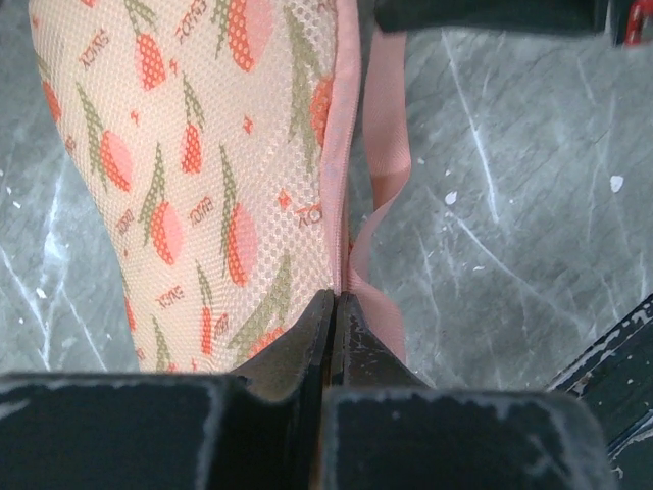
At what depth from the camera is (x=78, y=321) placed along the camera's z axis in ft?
0.880

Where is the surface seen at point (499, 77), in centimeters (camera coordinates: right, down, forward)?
(10.4, -10.1, 25.7)

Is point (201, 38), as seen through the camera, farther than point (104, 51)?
No

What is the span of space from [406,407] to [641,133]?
30.8 centimetres

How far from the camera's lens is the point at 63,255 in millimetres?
265

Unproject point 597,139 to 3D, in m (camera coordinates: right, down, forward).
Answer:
(0.168, -0.066, 0.260)

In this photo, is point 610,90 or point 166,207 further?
point 610,90

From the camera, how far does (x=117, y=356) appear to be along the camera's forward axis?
0.270 m

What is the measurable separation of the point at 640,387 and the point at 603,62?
0.687ft

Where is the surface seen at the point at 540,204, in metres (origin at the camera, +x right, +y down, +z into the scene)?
(0.133, -0.025, 0.264)

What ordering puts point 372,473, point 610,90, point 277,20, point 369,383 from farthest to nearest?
point 610,90 → point 277,20 → point 369,383 → point 372,473

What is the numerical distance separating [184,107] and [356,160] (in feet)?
0.338

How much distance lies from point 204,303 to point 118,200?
7.6 centimetres

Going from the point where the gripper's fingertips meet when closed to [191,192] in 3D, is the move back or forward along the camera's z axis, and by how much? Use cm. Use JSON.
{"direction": "forward", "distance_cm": 4.4}

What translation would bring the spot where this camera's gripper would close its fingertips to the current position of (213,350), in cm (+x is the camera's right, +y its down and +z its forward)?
(-5.2, 2.6, 4.0)

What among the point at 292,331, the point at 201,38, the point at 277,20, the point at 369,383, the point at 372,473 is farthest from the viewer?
the point at 201,38

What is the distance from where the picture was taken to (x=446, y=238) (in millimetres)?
265

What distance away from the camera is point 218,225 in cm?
17.8

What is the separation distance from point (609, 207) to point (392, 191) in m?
0.141

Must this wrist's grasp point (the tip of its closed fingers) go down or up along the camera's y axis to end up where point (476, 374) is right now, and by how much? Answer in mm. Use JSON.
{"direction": "down", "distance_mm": 64}

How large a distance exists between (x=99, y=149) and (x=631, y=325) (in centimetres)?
32.6

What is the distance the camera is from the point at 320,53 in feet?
0.477

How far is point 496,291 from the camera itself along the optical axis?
268 millimetres

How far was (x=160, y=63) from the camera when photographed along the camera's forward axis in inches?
7.48

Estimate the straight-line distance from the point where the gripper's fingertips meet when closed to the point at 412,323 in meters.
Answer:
0.133

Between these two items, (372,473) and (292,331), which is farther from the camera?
(292,331)

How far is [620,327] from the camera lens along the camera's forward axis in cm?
27.0
